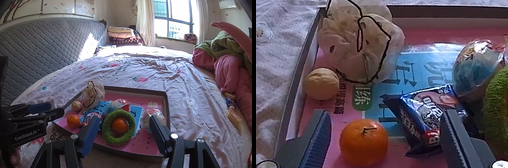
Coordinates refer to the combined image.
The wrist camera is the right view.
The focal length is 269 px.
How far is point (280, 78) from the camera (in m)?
0.271
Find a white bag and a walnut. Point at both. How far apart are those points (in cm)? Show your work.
White bag: at (360, 37), depth ≈ 27.4 cm
Walnut: at (321, 83), depth ≈ 24.1 cm
Offset across the image ≈ 5.4 cm
Depth offset = 27.4 - 24.1 = 3.3 cm
Straight-line distance = sqrt(offset across the image^2 + depth offset^2) = sqrt(5.4^2 + 3.3^2) = 6.3 cm
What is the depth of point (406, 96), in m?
0.223
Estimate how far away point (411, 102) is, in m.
0.217
